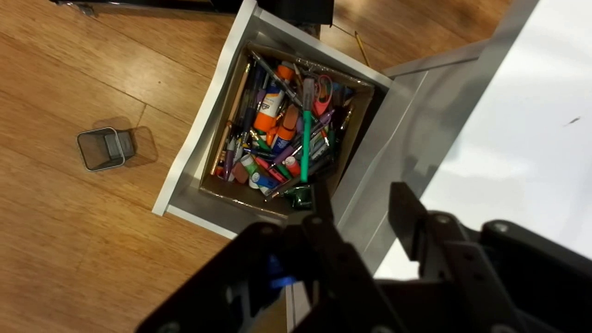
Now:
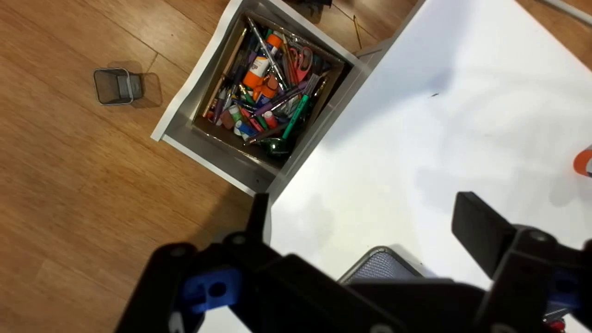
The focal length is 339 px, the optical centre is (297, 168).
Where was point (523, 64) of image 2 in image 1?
out of view
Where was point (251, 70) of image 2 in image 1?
[262, 111]
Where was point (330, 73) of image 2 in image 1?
[355, 100]
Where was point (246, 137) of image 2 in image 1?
[265, 190]
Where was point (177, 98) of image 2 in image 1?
[180, 159]
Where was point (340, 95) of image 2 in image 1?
[385, 129]
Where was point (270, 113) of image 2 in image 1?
[292, 158]
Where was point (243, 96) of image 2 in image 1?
[255, 142]
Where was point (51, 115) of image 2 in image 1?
[35, 190]
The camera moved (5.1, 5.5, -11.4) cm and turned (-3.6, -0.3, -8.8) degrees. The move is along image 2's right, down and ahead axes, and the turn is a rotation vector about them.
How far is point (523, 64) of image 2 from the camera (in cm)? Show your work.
In image 1: out of view, so can't triangulate
Depth by eye: about 32.5 cm
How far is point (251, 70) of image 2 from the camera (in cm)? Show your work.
In image 1: (262, 111)
Lens distortion: small
Corrected for the turn = (262, 111) rotated by (3.6, 0.3, 8.8) degrees = (274, 84)
Shift in x = 274 - 251 = 23 px
Pixels from centre = 274 - 297 = -23 px
Depth = (focal length * move right - pixels from centre * move ahead) / shift = (339 * 5.1 - (-23) * (-11.4)) / 23 = (1728.9 - 262.2) / 23 = 1466.7 / 23 = 63.8 cm
